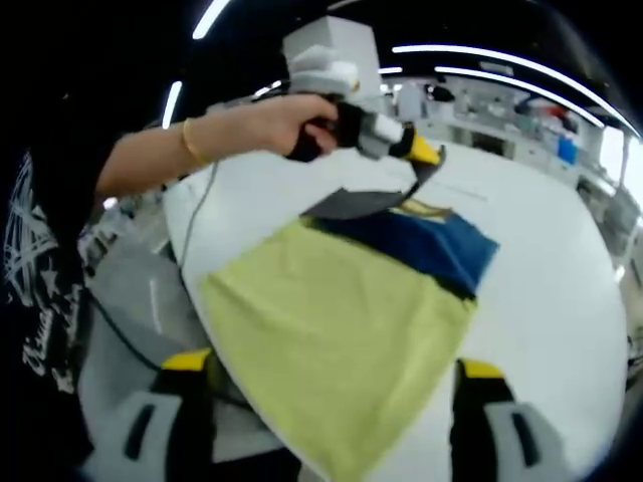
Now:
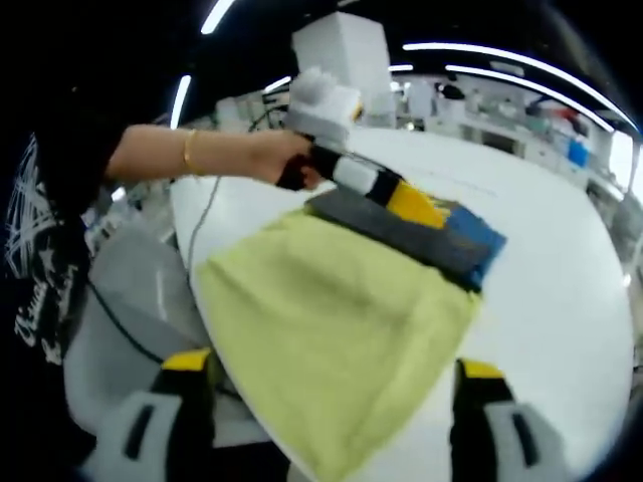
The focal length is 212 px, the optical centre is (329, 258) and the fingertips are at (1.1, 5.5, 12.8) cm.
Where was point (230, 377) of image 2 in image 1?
[237, 386]
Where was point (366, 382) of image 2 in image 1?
[369, 387]
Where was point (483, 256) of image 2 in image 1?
[477, 263]
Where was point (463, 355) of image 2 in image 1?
[463, 356]
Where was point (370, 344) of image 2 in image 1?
[371, 351]
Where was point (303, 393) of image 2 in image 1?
[310, 399]
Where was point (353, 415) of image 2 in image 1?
[359, 420]
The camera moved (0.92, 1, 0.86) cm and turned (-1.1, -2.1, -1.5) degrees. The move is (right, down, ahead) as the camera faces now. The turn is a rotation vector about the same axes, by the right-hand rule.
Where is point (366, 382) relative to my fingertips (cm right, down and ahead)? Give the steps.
Match in image 1: (369, 387)
Lens distortion: too large to triangulate
Depth by eye ≈ 16.0 cm
Right of the camera ≈ 3.2 cm
Down from the camera ≈ 10.8 cm
Offset = (right, down, depth) − fingertips = (3.2, 10.8, 16.0) − (1.1, 5.5, 12.8) = (2.1, 5.3, 3.2) cm
Would closing now pinch that exact spot? no
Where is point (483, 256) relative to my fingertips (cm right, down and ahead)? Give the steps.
Match in image 1: (477, 263)
Lens distortion: too large to triangulate
Depth by eye ≈ 22.7 cm
Right of the camera ≈ 20.4 cm
Down from the camera ≈ -0.3 cm
Offset = (right, down, depth) − fingertips = (20.4, -0.3, 22.7) − (1.1, 5.5, 12.8) = (19.3, -5.8, 9.9) cm
Would closing now pinch that exact spot? no
